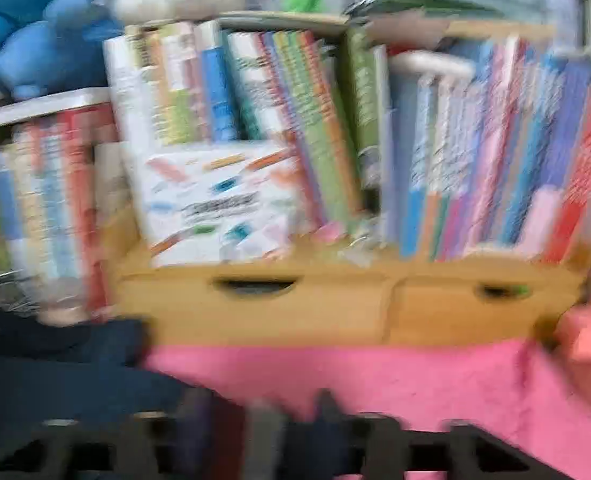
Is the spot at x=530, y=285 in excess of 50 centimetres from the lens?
nope
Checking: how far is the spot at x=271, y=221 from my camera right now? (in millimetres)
324 millimetres
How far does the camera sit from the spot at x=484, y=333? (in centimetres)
33.9 centimetres
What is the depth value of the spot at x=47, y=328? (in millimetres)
303 millimetres
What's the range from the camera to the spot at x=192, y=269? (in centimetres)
31.9 centimetres
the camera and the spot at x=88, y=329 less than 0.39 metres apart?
yep
